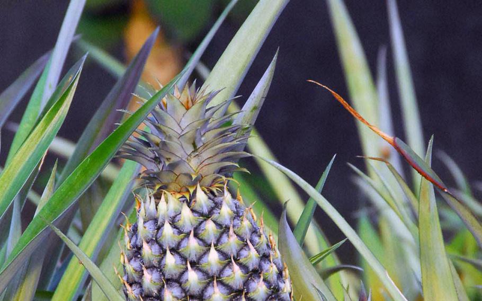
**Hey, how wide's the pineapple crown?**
0.101m or so.

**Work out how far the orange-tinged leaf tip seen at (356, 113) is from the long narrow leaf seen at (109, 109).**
Around 0.244m, point to point.

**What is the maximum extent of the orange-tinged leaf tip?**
Roughly 0.078m.

